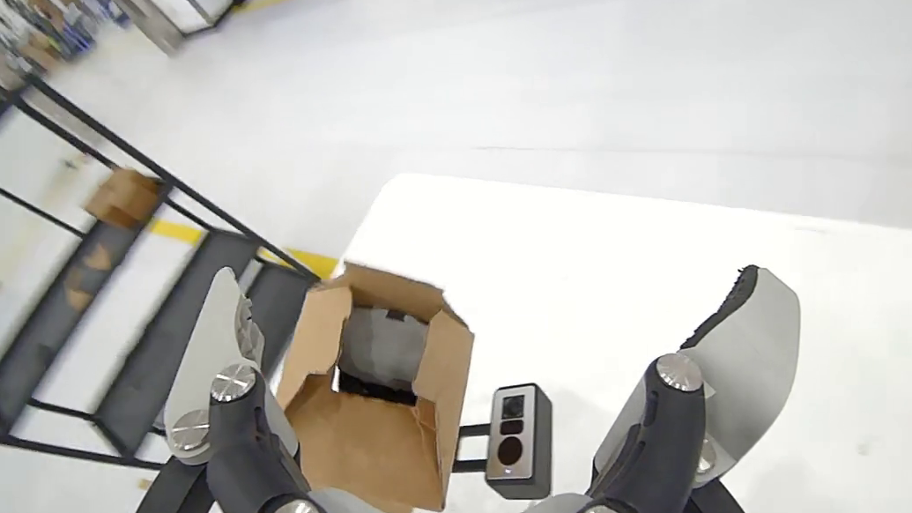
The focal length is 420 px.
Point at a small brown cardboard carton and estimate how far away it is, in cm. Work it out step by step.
Pixel: (391, 453)
Opposite edges: (284, 370), (461, 408)
Apparent size = sqrt((461 - 284)^2 + (408 - 370)^2) = 181 px
Actual size: about 8.0 cm
Distance from the camera = focal length * actual size / apparent size = 420 * 8.0 / 181 = 18.6 cm
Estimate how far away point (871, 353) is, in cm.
37.3
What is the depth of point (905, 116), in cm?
105.9
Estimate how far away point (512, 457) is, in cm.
25.8
